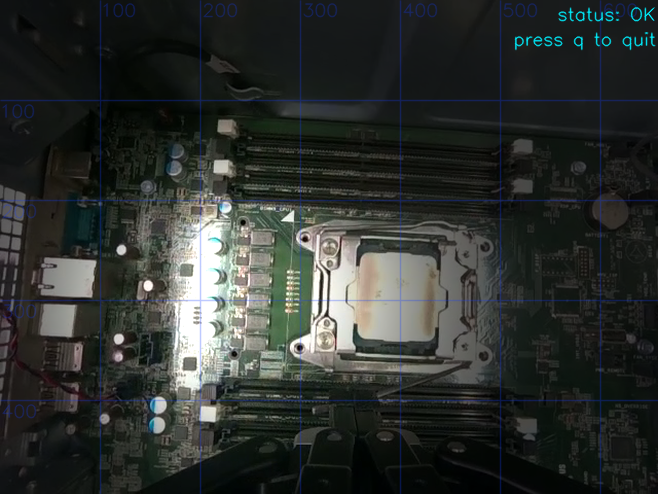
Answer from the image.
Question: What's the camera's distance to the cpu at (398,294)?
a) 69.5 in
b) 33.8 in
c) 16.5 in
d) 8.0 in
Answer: d

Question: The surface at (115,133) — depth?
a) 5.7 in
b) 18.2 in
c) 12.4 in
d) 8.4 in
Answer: d

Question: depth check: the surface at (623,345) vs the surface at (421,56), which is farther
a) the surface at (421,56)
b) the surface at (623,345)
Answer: b

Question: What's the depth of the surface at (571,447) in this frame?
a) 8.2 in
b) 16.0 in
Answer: a

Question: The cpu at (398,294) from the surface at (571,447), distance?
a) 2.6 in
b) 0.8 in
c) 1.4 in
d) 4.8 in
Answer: d

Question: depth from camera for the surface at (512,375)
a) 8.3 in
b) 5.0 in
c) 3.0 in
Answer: a

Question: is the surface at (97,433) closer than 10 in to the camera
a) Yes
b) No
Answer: a

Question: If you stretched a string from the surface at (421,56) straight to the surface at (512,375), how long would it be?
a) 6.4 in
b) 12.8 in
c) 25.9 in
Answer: a

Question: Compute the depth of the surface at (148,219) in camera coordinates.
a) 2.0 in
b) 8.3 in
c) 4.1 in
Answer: b

